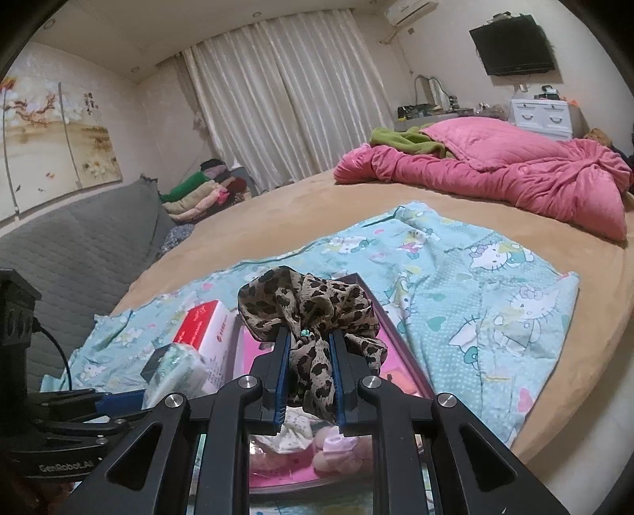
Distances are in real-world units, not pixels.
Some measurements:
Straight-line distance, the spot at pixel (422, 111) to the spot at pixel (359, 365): 136.3 inches.
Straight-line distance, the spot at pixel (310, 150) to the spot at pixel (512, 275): 112.0 inches.
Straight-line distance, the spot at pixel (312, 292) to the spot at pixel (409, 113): 135.6 inches.
